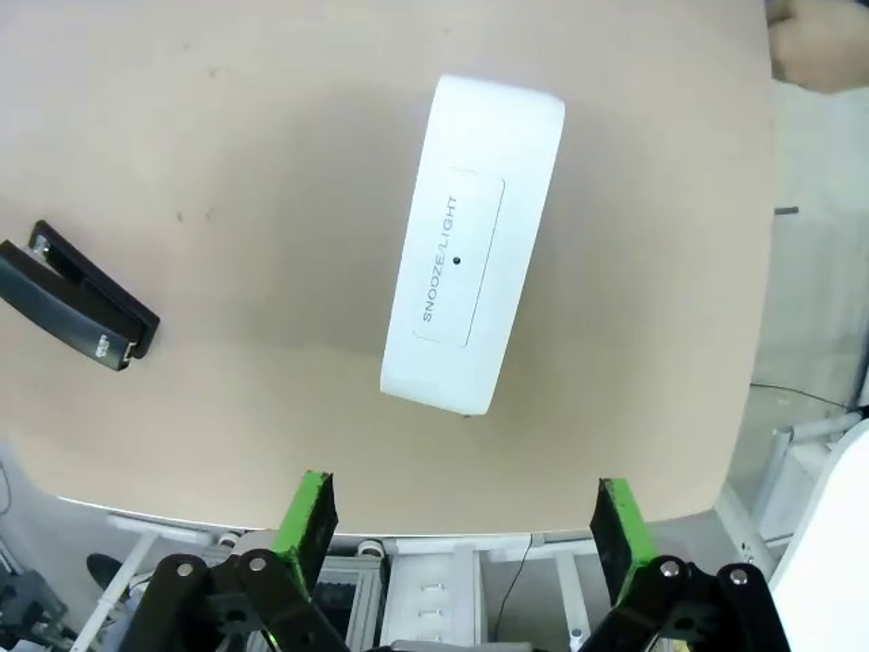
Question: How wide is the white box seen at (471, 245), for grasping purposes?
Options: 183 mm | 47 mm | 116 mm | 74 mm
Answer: 47 mm

